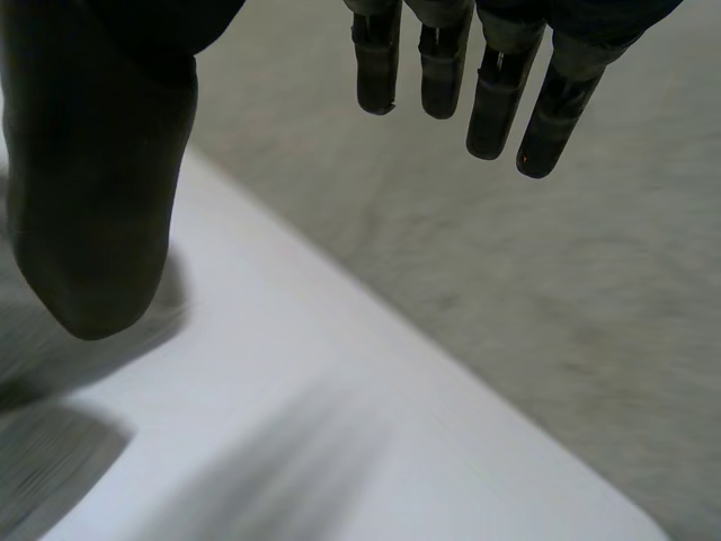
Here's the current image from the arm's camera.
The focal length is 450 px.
What is the distance between the camera and the spot at (463, 310)? (in centimetres) Tell me briefly.
=> I'd estimate 69.6 cm.
Of the spot at (550, 266) and the spot at (186, 266), is the latter farther from the camera?
=> no
Estimate how far from the lens the spot at (610, 194) is. (in centimetres) Tell me briefly.
=> It's roughly 59.0 cm from the lens.
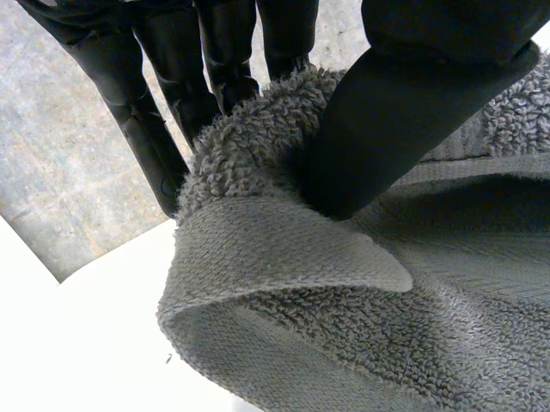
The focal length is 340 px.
What is the distance between the camera and the spot at (103, 250)? (in centimetres) Tell me briefly.
=> I'd estimate 64.1 cm.
Of the spot at (26, 215) and the spot at (64, 313), is the latter farther from the camera?
=> no
Estimate how far from the lens the spot at (48, 319) is. (in centimetres) Tell me briefly.
=> It's roughly 48.5 cm from the lens.
